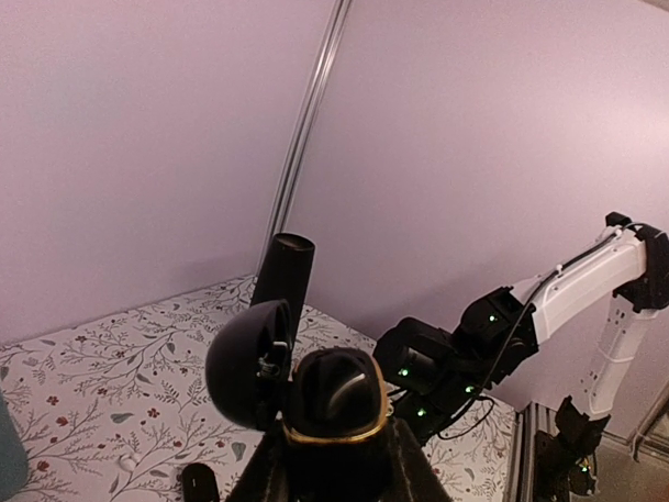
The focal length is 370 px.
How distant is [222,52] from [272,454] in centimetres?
67.0

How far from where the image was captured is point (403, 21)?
0.725 m

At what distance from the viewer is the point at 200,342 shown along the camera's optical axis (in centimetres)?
61.7

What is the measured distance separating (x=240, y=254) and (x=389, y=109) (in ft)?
1.571

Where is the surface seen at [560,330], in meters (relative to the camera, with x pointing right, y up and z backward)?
(0.469, -0.166, -0.671)

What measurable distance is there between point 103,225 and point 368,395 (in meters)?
0.587

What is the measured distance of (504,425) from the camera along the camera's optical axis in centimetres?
61.6

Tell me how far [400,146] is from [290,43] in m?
0.329

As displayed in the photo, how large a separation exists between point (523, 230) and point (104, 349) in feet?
2.570

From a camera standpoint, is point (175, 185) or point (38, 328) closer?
point (38, 328)

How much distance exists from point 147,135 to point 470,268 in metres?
0.657

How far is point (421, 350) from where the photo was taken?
1.180 feet

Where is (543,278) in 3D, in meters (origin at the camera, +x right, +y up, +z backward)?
(0.230, -0.031, -0.369)

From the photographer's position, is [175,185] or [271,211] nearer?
[175,185]

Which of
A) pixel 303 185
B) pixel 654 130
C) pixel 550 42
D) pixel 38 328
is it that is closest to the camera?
pixel 38 328

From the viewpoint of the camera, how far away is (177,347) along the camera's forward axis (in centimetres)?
57.6

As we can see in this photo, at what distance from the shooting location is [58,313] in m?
0.488

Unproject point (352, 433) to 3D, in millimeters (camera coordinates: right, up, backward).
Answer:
(3, -37, -69)

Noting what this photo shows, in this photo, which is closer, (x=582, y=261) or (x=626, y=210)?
(x=582, y=261)

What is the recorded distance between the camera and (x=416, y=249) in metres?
0.794

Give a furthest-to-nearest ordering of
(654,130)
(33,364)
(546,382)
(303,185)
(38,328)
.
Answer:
(303,185) → (546,382) → (654,130) → (38,328) → (33,364)

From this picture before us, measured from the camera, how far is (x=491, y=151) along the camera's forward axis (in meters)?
0.688

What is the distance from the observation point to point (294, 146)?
877mm
